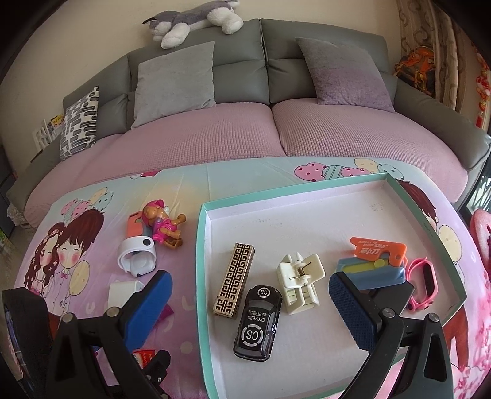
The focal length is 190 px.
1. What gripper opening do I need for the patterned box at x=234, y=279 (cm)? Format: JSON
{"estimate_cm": 2}
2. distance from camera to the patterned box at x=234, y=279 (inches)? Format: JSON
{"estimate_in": 7}
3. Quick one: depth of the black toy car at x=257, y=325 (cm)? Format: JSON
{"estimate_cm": 13}
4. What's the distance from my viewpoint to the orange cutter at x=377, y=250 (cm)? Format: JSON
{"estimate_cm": 15}
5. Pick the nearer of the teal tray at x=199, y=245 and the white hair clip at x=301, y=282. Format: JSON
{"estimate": "white hair clip"}
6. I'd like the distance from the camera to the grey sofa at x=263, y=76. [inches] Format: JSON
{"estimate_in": 28}
